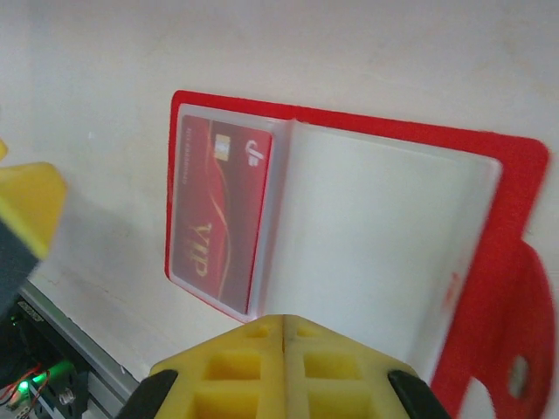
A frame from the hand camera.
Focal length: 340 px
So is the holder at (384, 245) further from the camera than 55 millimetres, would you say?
Yes.
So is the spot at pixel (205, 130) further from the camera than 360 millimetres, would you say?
No.
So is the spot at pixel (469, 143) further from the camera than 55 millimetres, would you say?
Yes.
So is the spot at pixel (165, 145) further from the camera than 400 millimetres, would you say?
No.
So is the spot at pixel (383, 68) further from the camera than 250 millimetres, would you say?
No.
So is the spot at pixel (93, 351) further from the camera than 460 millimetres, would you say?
No.
